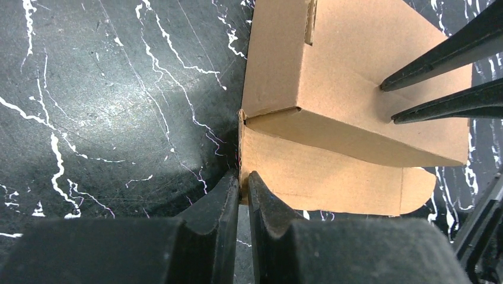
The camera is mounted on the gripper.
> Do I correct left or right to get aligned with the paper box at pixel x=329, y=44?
right
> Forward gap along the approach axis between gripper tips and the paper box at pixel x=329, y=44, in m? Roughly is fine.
approx. 0.04 meters
